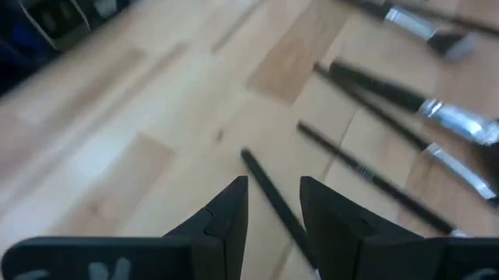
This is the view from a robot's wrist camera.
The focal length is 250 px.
**Question:** How far left or right of the fingertips is the silver ferrule seen at (479, 129) in cm? No need to be exact.
**Answer:** right: 13cm

**Question:** The gripper should point straight at the thin dark makeup brush seen at (279, 205). How far must it move in each in-plane direction in cm? No need to be exact.
**Answer:** right: 1cm, down: 3cm

**Question:** How far must the arm move sideways so the gripper is aligned with the thinner brush seen at (426, 147) in cm? No need to be exact.
**Answer:** right: 10cm

**Question:** How much more forward travel do the fingers need to be level with the silver ferrule seen at (479, 129) in cm? No need to be exact.
**Answer:** 6cm

**Question:** What is the forward (approach-axis) distance from the jaw tips to the thin dark makeup brush seen at (279, 205) in cm? No need to be exact.
**Answer:** 3cm

**Question:** How far is the thinner brush seen at (426, 147) beyond where the jaws currently end, along the gripper axis in cm? No need to be exact.
**Answer:** 6cm

